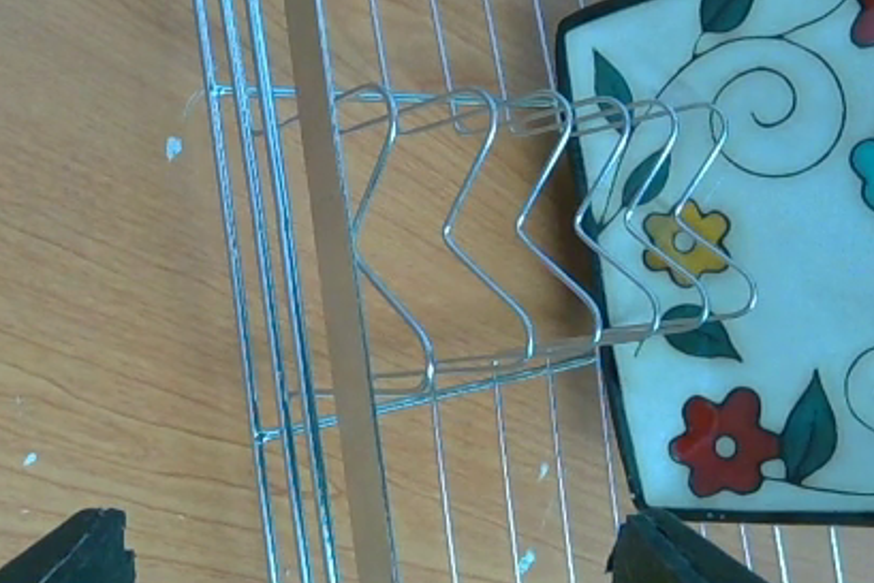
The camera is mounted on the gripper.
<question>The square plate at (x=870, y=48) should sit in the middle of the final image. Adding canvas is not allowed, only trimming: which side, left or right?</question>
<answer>left</answer>
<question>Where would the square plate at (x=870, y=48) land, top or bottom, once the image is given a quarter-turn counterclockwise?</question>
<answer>top</answer>
